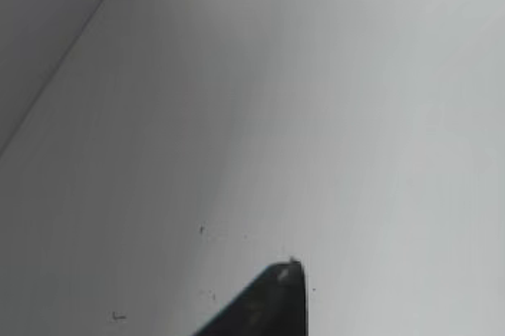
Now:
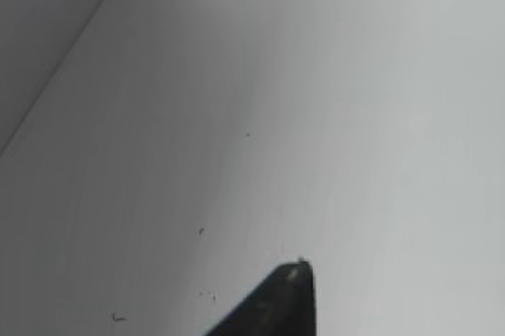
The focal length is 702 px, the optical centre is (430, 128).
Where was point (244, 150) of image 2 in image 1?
[244, 149]
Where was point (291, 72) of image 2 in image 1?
[291, 71]
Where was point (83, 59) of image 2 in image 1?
[84, 58]
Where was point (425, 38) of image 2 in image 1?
[425, 37]
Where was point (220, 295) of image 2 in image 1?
[219, 293]
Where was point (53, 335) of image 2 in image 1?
[53, 333]
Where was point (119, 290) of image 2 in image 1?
[119, 289]
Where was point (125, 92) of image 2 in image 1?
[125, 91]
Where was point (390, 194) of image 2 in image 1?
[390, 193]
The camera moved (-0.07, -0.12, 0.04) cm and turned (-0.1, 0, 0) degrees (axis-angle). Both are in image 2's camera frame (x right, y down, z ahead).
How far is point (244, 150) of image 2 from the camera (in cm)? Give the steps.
In image 1: (244, 149)
Lens distortion: small
Without the rotation = (244, 149) rotated by (0.1, 0, 0) degrees = (244, 148)
Parallax in y = 148 - 150 = -2 px, too small to triangulate
Depth by eye ≈ 47.0 cm
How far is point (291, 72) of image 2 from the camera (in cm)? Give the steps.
In image 1: (291, 71)
Lens distortion: small
Without the rotation = (291, 71) rotated by (0.1, 0, 0) degrees = (291, 70)
Parallax in y = 70 - 72 = -2 px, too small to triangulate
Depth by eye ≈ 51.9 cm
